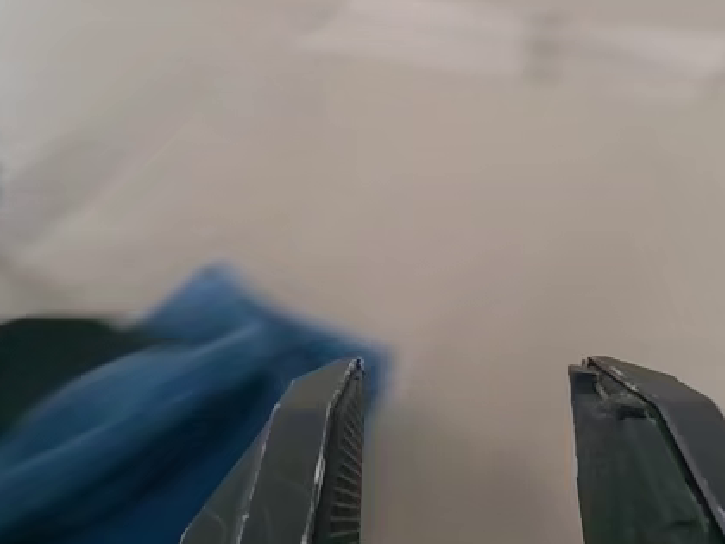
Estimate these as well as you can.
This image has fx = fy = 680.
Input: Compared with the spot at pixel 306,515, is the spot at pixel 599,363 closer to the camera?
Output: no
Input: What depth would a depth sensor at the camera report for the spot at pixel 599,436?
Output: Estimated at 8.3 cm.
Input: From the camera's point of view, is the spot at pixel 694,537 more than 3.9 cm away?
Output: yes
Input: distance camera the spot at pixel 665,387
Output: Estimated at 7.6 cm.
Input: Report the depth value at the spot at pixel 641,418.
Output: I'd estimate 7.3 cm.
Input: Would you say the spot at pixel 335,425 lies more than 18 cm from where the camera is?
Output: no
Input: In three-dimensional space, how far apart are the spot at pixel 599,436 and the spot at pixel 665,387?
Output: Roughly 1.1 cm in a straight line.
